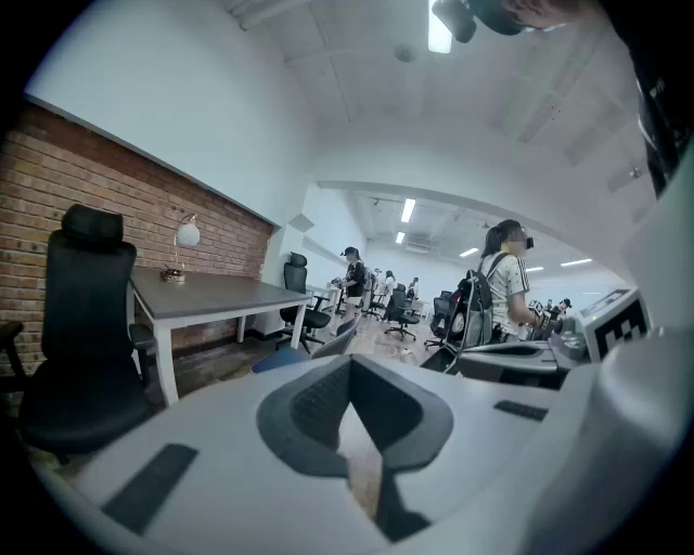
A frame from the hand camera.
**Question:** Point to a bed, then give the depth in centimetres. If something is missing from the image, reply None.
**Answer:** None

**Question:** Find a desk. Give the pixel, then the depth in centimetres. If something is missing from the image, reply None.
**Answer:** (x=218, y=296), 71 cm

